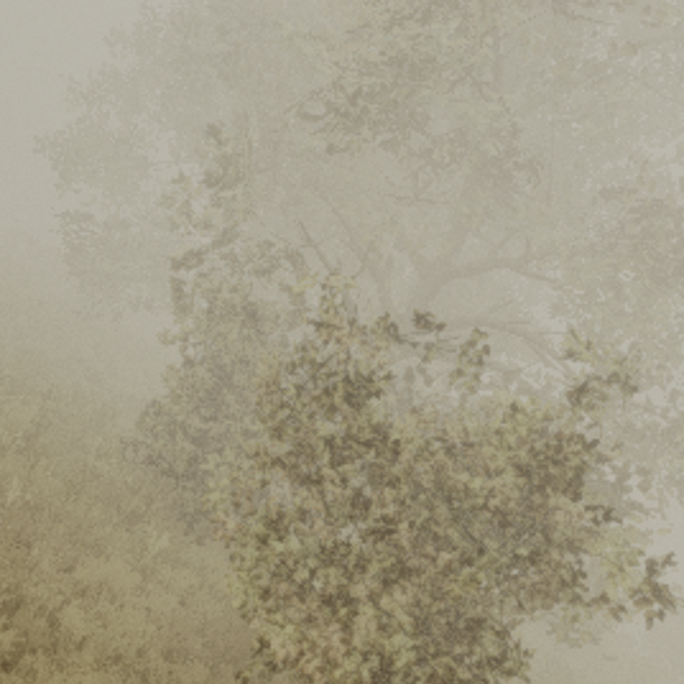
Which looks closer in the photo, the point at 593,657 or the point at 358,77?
the point at 358,77

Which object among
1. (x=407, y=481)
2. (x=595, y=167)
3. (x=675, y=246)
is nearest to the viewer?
(x=407, y=481)

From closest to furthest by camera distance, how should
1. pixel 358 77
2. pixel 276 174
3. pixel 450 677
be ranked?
pixel 450 677
pixel 358 77
pixel 276 174

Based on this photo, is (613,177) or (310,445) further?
(613,177)

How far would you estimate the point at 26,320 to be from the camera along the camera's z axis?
2127 centimetres

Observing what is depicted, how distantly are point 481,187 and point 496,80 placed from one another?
1813 millimetres

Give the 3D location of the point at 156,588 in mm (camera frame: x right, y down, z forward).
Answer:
(-1949, 2574, 8183)

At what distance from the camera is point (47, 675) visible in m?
5.31

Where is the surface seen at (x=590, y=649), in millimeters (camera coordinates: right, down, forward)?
(5230, 6659, 17907)

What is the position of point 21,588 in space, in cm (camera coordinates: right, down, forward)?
(-278, 214, 667)

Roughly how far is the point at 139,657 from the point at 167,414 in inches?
184

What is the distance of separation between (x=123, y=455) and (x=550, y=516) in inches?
286

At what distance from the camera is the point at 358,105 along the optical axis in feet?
32.0

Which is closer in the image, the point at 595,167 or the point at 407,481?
the point at 407,481

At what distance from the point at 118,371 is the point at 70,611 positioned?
47.5ft

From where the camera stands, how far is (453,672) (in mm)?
6340

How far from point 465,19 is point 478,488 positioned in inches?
254

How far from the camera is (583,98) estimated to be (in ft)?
68.0

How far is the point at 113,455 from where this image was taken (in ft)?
35.7

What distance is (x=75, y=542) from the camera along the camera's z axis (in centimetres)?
845

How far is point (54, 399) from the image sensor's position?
1241 cm

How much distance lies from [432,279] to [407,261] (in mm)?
8663

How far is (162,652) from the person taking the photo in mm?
7393
